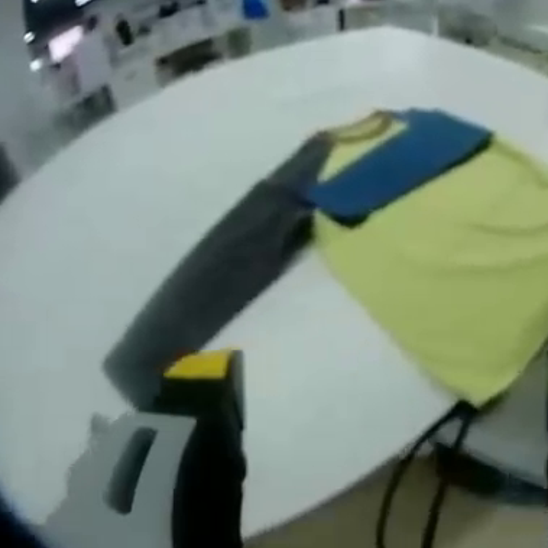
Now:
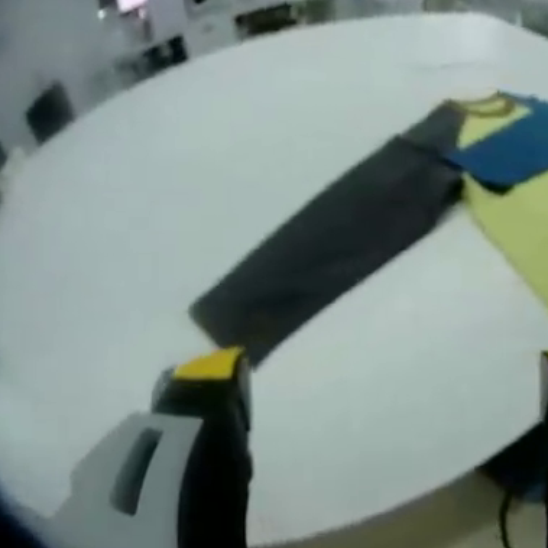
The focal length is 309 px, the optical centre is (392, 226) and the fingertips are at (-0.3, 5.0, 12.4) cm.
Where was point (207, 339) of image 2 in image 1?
[118, 391]
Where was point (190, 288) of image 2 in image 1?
[101, 345]
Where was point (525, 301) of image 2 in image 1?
[370, 339]
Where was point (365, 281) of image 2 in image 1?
[218, 333]
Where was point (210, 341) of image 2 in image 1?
[117, 392]
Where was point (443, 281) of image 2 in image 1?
[286, 326]
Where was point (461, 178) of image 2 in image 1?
[311, 216]
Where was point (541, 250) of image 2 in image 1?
[390, 282]
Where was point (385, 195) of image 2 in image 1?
[222, 256]
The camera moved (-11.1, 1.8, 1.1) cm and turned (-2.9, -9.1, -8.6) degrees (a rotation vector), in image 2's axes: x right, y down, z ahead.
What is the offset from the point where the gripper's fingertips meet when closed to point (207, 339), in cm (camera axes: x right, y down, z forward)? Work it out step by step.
Match in image 1: (118, 391)
Lens distortion: too large to triangulate
Estimated depth: about 21.6 cm
Right of the camera: about -15.8 cm
Down from the camera: about 9.6 cm
From the fingertips = (right, down, depth) - fingertips = (-15.8, 9.6, 21.6) - (-0.3, 5.0, 12.4) = (-15.5, 4.6, 9.2) cm
Between the fingers? no
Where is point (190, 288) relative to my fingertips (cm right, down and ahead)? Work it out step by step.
Match in image 1: (101, 345)
Lens distortion: too large to triangulate
Estimated depth: about 24.7 cm
Right of the camera: about -19.6 cm
Down from the camera: about 6.0 cm
From the fingertips = (right, down, depth) - fingertips = (-19.6, 6.0, 24.7) - (-0.3, 5.0, 12.4) = (-19.3, 1.0, 12.3) cm
Between the fingers? no
